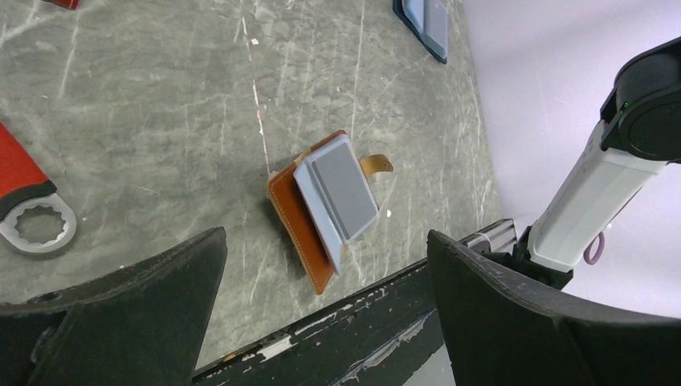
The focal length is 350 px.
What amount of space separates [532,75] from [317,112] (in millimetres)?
589

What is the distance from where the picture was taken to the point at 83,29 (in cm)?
21.6

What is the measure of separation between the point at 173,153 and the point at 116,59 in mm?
70

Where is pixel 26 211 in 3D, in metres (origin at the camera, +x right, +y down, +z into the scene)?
(-0.164, 0.009, 0.180)

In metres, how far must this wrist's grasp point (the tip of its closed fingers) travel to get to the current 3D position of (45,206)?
0.157

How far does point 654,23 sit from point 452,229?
50.7 cm

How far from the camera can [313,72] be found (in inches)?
14.45

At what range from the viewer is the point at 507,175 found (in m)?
0.788

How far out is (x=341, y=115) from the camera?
1.285 ft

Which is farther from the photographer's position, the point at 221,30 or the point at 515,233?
the point at 515,233

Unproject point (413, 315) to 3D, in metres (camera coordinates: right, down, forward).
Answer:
(0.095, 0.154, 0.442)

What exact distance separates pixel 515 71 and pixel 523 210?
0.307 metres

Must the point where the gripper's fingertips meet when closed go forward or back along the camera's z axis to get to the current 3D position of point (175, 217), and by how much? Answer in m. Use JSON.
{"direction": "forward", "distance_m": 0.093}

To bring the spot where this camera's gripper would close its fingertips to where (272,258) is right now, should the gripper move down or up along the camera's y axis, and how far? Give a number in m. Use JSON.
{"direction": "down", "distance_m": 0.037}

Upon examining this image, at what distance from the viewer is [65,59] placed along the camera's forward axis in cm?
20.6

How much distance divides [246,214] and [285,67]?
0.153 metres

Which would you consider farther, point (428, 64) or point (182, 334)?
point (428, 64)

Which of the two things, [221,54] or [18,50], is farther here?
[221,54]

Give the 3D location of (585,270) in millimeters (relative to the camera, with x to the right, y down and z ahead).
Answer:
(507, 156, 709)

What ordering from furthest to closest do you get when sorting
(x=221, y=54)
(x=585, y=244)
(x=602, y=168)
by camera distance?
(x=585, y=244) > (x=602, y=168) > (x=221, y=54)

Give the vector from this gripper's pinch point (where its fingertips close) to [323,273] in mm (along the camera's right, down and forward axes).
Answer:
(-8, 49, 149)

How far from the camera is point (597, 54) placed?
25.62 inches

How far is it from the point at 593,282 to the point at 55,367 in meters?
0.871

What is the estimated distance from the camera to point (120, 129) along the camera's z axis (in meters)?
0.223

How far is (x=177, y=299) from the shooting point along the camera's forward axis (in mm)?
105

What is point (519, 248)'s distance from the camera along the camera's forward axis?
1.638ft

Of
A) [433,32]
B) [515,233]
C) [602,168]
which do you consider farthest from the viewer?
[515,233]
